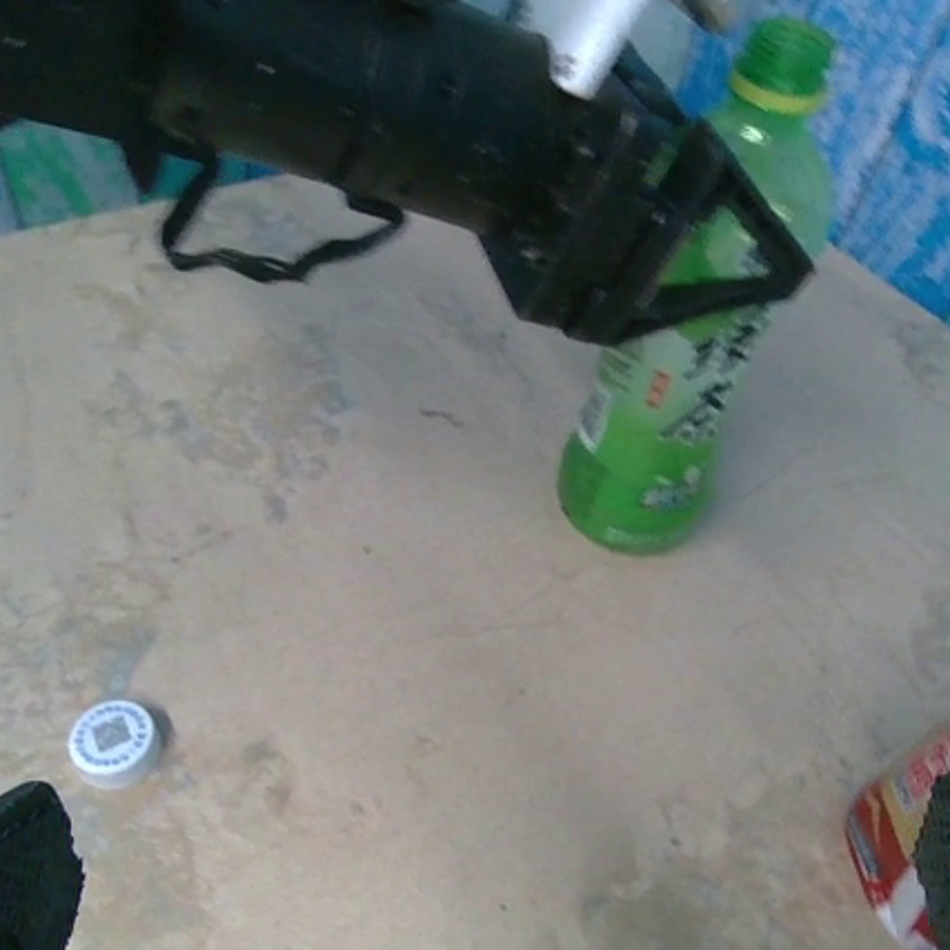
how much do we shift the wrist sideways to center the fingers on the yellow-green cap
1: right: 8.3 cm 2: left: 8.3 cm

1

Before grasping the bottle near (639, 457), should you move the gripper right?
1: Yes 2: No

1

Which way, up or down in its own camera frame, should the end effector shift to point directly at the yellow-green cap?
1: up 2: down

1

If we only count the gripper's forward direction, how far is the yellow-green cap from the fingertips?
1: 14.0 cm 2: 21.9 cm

2

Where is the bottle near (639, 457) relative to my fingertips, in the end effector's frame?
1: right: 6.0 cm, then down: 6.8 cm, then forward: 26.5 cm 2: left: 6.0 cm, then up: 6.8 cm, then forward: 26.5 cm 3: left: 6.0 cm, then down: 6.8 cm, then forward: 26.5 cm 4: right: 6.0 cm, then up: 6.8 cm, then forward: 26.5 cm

1

